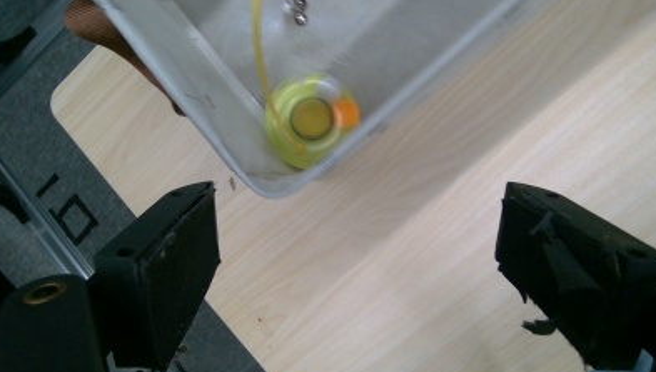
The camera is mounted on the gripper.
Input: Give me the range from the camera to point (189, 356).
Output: 1.121 metres
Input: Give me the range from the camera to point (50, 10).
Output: 1.088 metres
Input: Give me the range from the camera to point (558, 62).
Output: 0.349 metres
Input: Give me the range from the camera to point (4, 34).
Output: 1.111 metres
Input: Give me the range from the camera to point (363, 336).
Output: 0.388 metres
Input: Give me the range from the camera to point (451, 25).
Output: 0.354 metres
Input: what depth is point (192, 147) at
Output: 0.398 metres
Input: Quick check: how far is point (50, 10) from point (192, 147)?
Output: 1.095 metres
